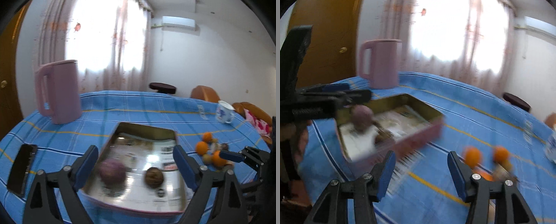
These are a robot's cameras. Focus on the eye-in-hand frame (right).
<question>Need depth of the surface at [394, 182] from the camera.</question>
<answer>14.1 centimeters</answer>
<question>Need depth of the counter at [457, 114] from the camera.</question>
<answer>33.8 centimeters</answer>
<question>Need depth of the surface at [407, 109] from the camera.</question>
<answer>32.0 centimeters</answer>
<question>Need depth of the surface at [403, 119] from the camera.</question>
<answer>28.5 centimeters</answer>
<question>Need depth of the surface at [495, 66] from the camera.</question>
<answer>162.1 centimeters</answer>
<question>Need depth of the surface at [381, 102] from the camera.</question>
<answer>28.3 centimeters</answer>
